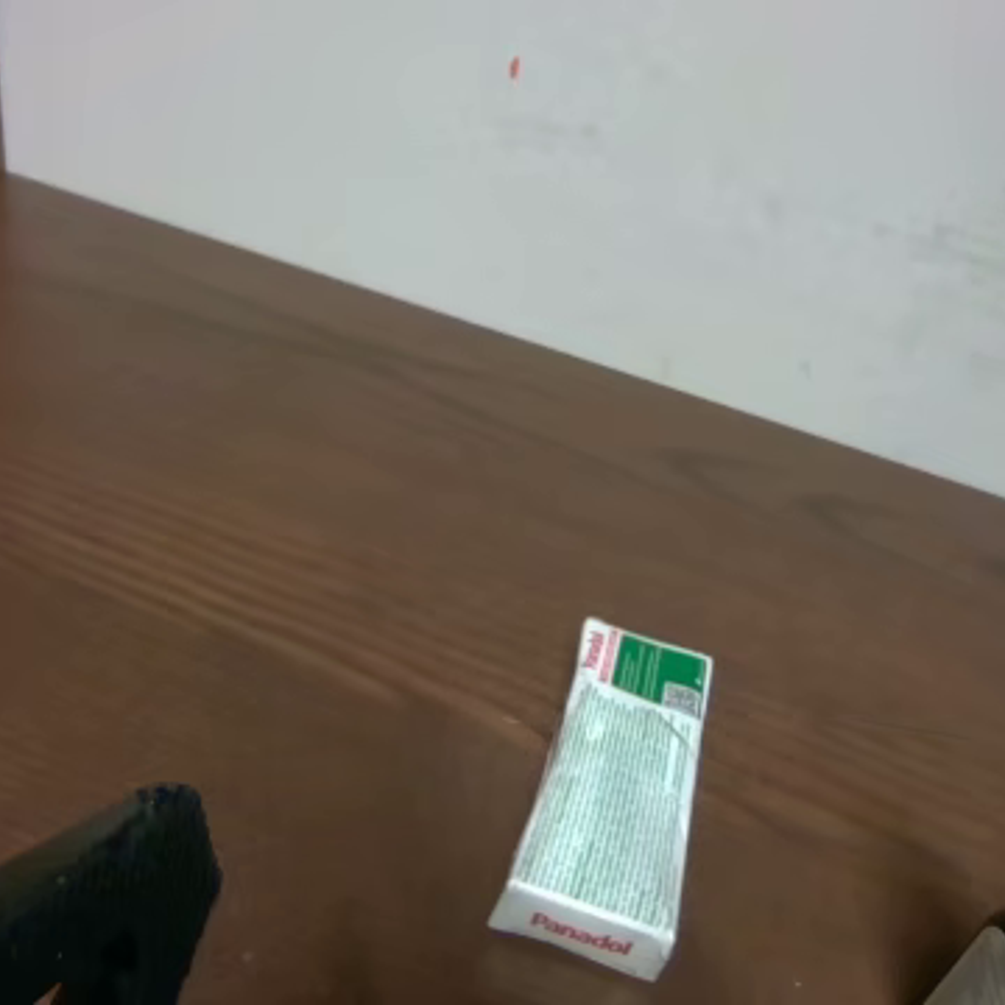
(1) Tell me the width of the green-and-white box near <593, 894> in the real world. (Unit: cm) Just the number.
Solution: 4.6
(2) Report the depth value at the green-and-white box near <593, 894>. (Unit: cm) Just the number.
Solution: 25.0
